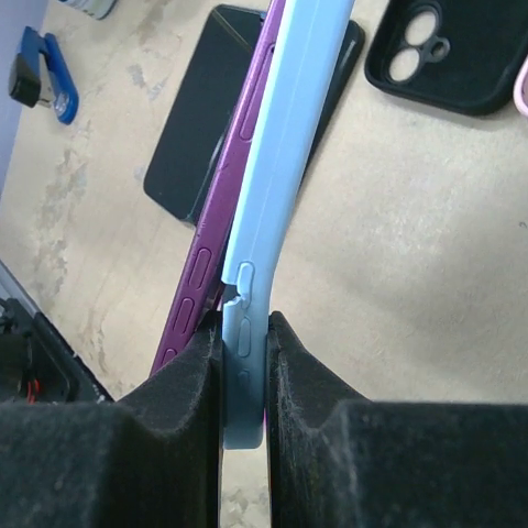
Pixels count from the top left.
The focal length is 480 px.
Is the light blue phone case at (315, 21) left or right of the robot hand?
right
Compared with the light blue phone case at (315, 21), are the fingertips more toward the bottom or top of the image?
bottom
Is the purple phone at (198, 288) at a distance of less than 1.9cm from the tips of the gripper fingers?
no
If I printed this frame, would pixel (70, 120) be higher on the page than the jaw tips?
yes
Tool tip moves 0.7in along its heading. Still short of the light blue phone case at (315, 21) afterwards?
no
